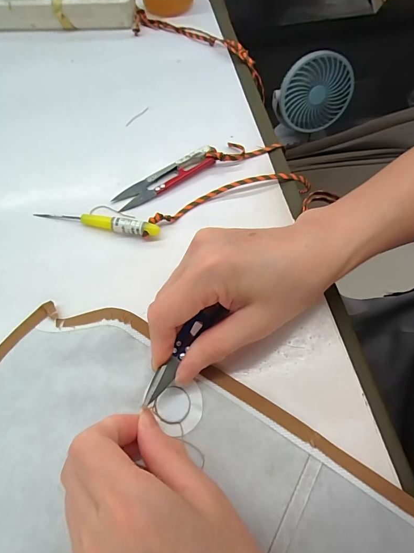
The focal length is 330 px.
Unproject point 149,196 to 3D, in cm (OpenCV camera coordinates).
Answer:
(-5.0, -6.9, 28.0)

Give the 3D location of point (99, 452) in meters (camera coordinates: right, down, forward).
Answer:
(-0.049, 0.079, 0.145)

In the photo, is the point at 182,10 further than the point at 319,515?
Yes

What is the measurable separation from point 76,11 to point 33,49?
0.224 ft

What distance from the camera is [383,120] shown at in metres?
0.699

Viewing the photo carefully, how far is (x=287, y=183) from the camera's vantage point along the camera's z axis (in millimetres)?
289

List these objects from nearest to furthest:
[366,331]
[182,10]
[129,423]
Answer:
[129,423]
[366,331]
[182,10]

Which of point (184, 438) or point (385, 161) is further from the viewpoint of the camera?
point (385, 161)

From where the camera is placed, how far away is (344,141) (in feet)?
2.527

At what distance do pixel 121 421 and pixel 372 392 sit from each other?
0.157m

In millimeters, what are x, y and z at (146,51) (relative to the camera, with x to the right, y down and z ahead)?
(-71, -260, 375)

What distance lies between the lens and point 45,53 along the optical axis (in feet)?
1.256

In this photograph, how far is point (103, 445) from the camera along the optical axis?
148 mm

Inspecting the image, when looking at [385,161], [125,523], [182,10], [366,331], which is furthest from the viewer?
[385,161]

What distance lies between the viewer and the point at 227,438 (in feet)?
0.645

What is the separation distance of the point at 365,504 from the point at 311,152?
78.2cm

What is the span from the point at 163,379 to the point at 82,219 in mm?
149

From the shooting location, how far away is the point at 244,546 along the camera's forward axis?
0.137 meters

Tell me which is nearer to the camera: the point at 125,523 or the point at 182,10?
the point at 125,523

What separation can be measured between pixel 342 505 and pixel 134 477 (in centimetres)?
12.1

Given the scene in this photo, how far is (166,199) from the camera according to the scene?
0.280 metres

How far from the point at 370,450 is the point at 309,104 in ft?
2.830

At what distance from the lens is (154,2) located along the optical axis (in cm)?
40.0
